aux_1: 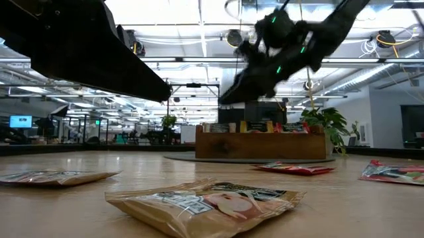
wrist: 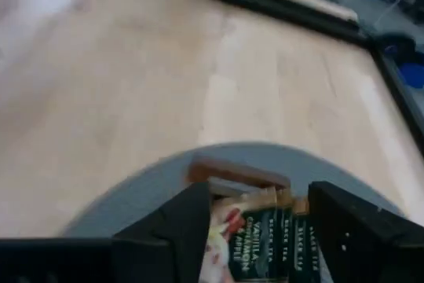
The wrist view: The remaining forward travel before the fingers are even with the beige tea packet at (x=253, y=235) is 26 mm.
